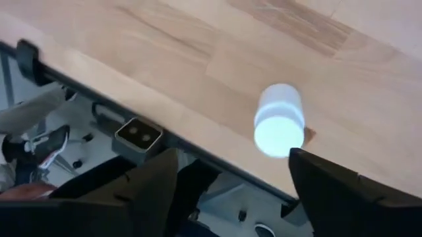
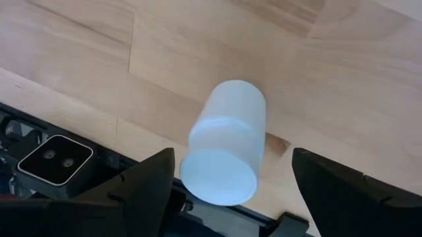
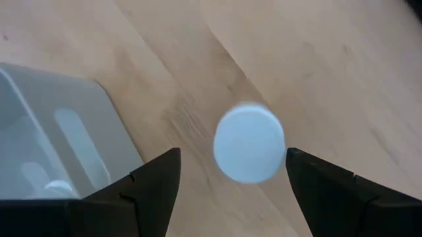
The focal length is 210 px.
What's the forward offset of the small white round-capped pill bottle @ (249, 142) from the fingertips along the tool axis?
0.3 inches.
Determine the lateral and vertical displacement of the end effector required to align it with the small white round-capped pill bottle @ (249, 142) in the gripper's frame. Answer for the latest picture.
Right 0.4 inches, then up 0.2 inches.
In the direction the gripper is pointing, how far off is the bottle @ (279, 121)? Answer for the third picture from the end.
1.7 inches.
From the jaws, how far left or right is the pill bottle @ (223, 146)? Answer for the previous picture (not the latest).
Left 0.2 inches.
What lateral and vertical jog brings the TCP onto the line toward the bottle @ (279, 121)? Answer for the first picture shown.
Right 1.4 inches, then up 0.1 inches.
